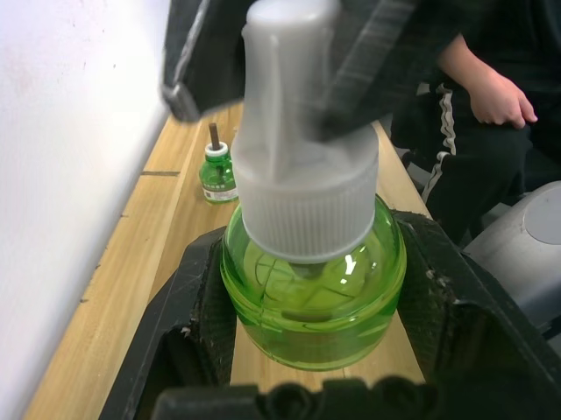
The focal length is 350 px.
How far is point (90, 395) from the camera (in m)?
0.211
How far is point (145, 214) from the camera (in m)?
0.328
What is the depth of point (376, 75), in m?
0.057
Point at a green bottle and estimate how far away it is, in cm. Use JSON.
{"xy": [310, 297], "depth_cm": 6.7}
